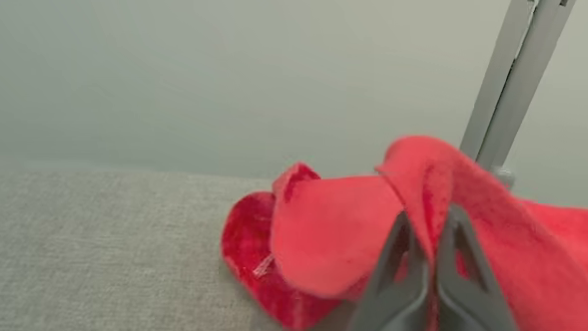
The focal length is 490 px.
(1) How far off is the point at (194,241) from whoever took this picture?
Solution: 272 millimeters from the camera.
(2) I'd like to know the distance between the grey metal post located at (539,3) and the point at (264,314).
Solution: ~479 millimeters
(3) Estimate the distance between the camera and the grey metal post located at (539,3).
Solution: It's roughly 516 millimeters from the lens.
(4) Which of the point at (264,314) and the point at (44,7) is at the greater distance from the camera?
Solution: Probably the point at (44,7).
